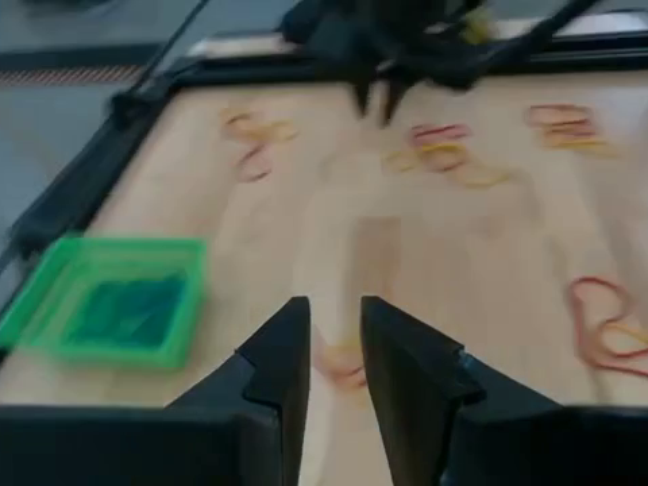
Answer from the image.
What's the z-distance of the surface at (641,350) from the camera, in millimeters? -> 340 millimeters
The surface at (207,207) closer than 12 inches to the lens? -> No
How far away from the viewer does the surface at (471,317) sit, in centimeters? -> 37.1 centimeters
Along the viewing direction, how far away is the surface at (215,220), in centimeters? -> 47.9 centimeters
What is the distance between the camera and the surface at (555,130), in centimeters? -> 52.9 centimeters
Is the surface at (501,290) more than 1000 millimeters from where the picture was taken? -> No
